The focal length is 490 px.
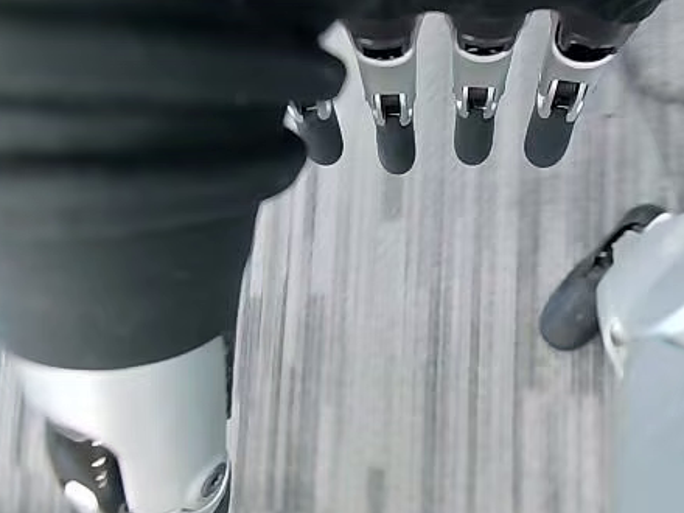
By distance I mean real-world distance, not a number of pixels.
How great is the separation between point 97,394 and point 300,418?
2.011 ft

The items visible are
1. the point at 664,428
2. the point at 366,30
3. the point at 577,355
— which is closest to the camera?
the point at 366,30

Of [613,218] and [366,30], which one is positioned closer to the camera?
[366,30]

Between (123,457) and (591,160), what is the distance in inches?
22.75

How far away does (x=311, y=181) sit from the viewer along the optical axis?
0.682 metres

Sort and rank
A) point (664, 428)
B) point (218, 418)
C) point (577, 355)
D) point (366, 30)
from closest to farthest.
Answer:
point (218, 418) → point (366, 30) → point (664, 428) → point (577, 355)

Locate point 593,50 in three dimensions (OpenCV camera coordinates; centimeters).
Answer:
(6.3, -5.2, 12.2)

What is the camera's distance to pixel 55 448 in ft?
0.247

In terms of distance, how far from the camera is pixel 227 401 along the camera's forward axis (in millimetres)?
90

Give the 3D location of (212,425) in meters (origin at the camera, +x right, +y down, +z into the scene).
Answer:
(-0.021, 0.028, 0.082)

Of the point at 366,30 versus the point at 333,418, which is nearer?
the point at 366,30

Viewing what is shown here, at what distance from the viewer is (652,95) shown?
525mm

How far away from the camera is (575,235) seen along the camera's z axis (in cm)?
53.9

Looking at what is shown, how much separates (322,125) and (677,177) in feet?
1.647

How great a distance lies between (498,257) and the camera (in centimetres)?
57.0

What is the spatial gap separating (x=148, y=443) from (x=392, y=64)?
0.385ft

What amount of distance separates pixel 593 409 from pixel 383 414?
0.786 feet

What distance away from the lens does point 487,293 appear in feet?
1.870

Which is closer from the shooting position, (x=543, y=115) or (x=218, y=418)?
(x=218, y=418)

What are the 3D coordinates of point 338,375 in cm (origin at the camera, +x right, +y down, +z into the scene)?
(-0.5, 15.4, 63.6)

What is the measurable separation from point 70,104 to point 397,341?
58.0 cm

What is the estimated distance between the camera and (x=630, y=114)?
53.1 centimetres

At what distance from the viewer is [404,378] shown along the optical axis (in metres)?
0.599
